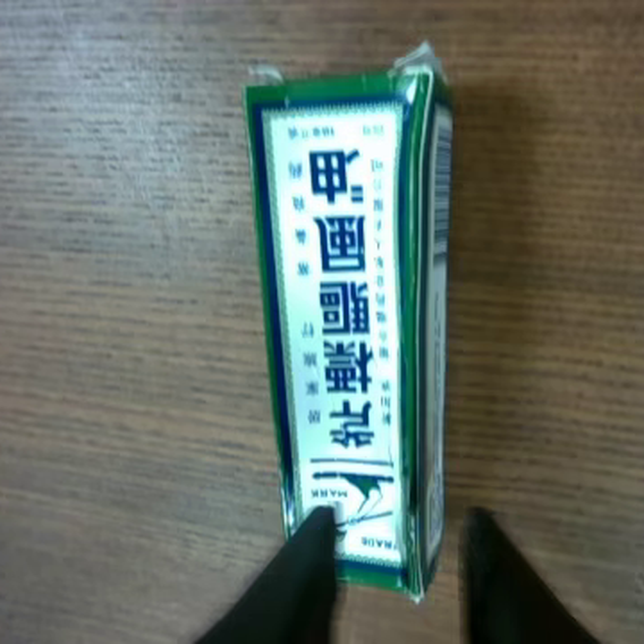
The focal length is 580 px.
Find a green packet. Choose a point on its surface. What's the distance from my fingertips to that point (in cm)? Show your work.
Where the fingertips would meet: pixel (399, 533), depth: about 9.5 cm
Green packet: pixel (347, 133), depth: about 8.9 cm
Forward = object depth - fingertip depth = 8.9 - 9.5 = -0.6 cm
Right of the fingertips: about -0.8 cm
Down from the fingertips: about -6.3 cm
Straight-line distance = sqrt(forward^2 + right^2 + down^2) = sqrt((-0.6)^2 + (-0.8)^2 + (-6.3)^2) = 6.4 cm
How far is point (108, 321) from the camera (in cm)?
14.1
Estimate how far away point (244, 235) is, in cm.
12.9
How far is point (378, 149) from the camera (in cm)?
8.8
